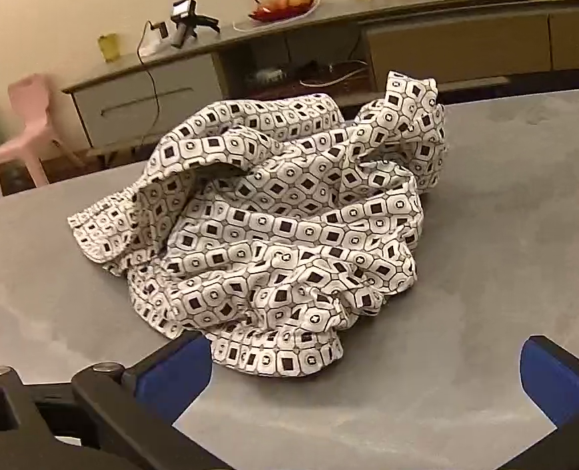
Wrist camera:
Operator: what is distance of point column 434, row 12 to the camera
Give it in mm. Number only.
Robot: 1374
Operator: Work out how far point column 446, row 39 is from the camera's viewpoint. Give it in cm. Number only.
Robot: 137.5
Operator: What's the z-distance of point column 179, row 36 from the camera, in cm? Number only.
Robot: 162.6
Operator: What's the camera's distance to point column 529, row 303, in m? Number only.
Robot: 0.262
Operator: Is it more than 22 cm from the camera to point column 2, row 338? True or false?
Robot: True
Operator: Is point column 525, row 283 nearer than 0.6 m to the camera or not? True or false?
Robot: True
